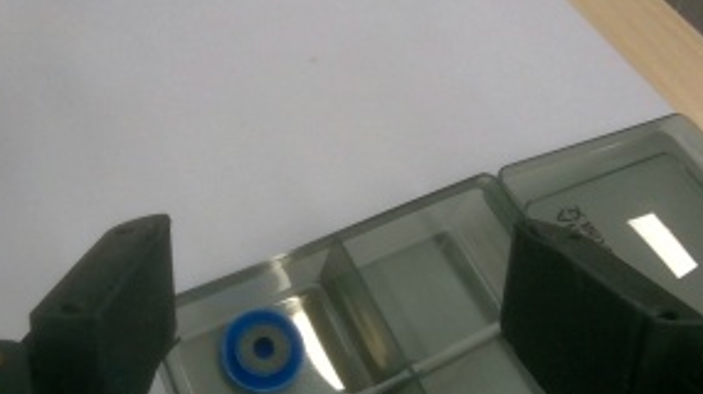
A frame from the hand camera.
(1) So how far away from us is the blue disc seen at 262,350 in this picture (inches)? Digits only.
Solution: 7.6
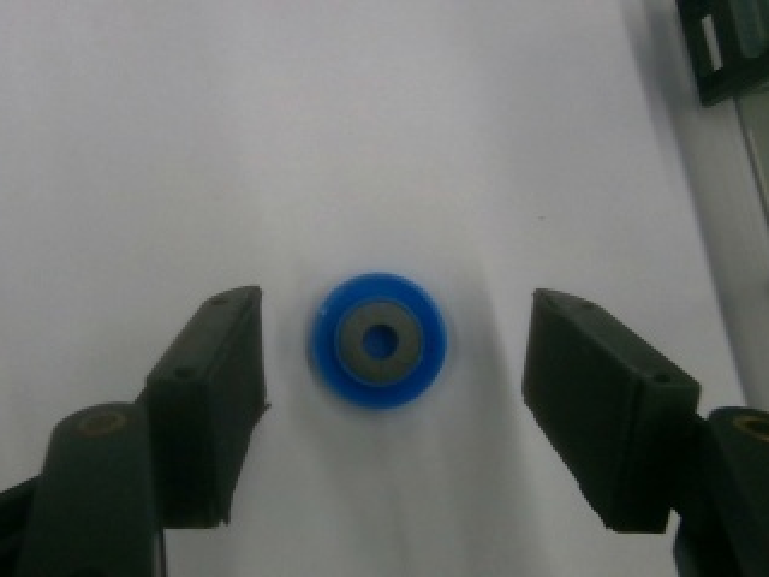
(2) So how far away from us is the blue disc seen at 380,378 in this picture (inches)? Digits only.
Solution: 4.4
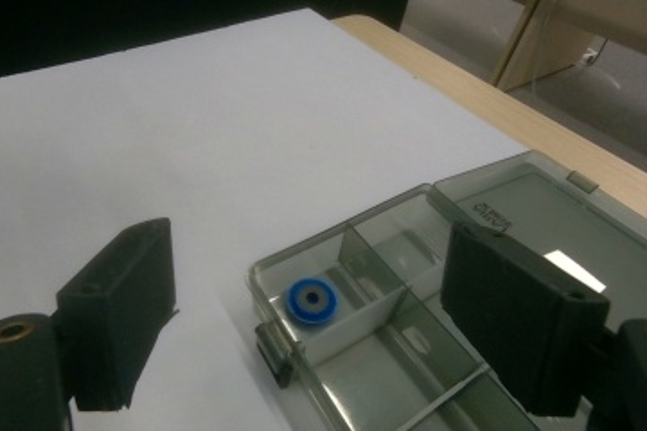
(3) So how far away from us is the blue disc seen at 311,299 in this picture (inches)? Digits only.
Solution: 9.2
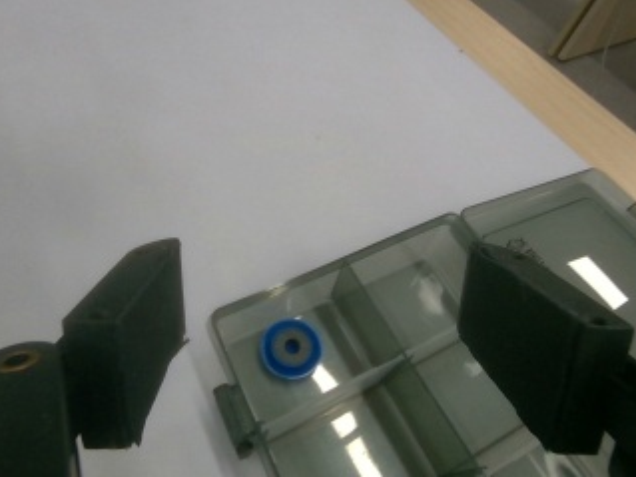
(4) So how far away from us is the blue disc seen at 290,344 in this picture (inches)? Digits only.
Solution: 8.2
